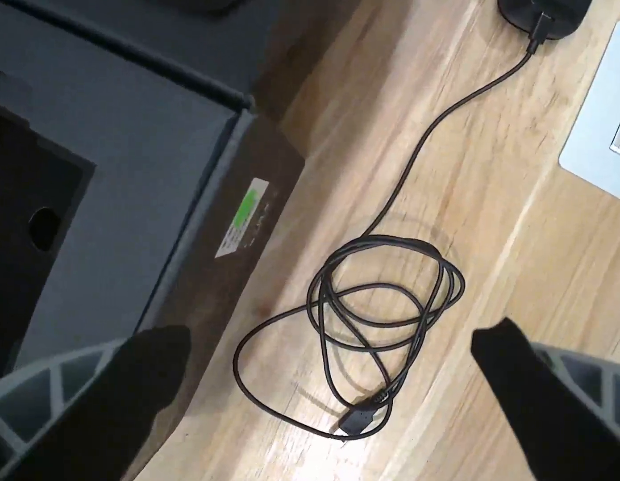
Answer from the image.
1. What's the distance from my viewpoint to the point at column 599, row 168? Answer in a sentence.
The point at column 599, row 168 appears at a camera distance of 276 millimetres.
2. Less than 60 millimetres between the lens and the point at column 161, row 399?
no
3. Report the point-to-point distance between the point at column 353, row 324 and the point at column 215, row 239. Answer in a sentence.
The Euclidean distance from the point at column 353, row 324 to the point at column 215, row 239 measures 154 millimetres.
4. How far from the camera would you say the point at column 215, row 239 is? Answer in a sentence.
Looking through the camera, the point at column 215, row 239 is about 175 millimetres away.
